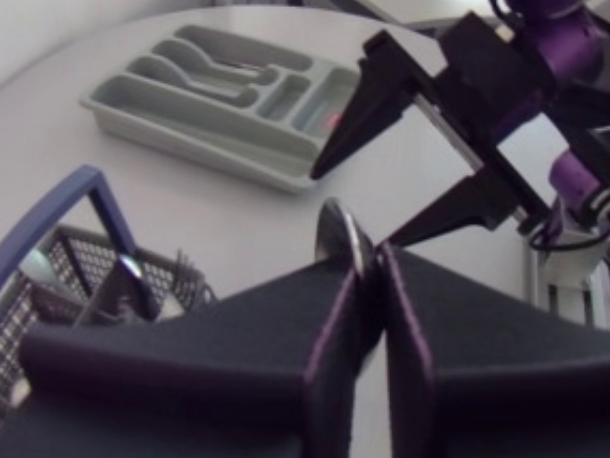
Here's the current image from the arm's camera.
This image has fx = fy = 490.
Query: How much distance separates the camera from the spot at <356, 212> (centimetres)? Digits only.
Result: 57.3
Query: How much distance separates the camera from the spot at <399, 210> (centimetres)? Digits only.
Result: 57.8
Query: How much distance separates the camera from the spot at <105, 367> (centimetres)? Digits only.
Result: 4.7
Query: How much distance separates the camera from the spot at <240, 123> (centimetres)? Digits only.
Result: 63.5
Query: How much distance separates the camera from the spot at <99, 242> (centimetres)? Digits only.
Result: 38.4
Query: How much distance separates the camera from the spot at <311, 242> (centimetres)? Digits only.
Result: 54.2
